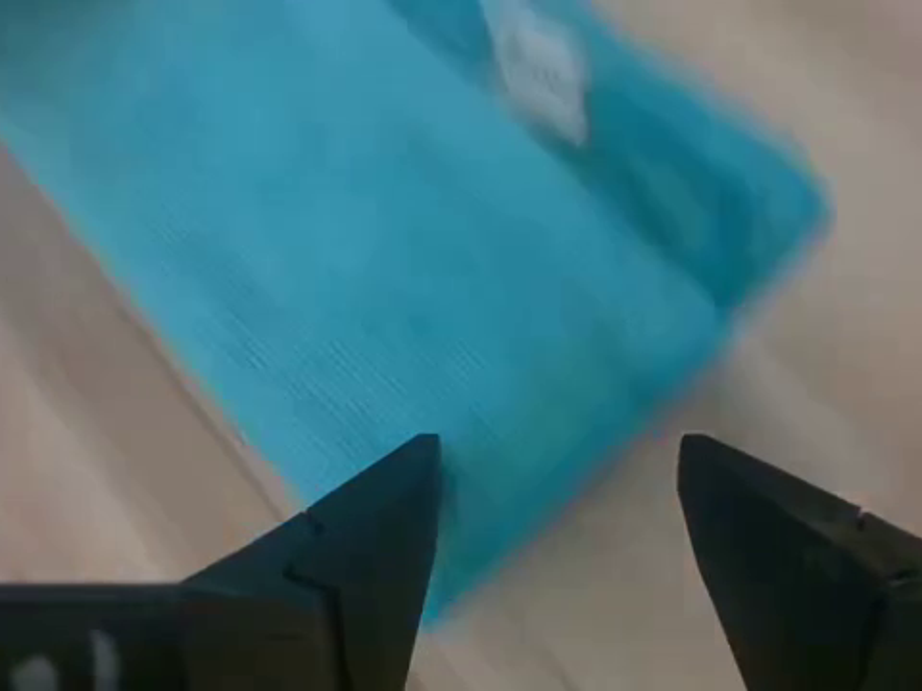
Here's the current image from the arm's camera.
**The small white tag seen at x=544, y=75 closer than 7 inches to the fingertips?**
yes

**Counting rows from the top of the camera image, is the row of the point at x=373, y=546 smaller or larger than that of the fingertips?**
larger

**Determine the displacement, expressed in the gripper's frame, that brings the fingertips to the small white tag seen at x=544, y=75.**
left: 0.1 inches, up: 2.5 inches, forward: 1.8 inches

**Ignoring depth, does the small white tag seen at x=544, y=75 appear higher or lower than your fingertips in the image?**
higher

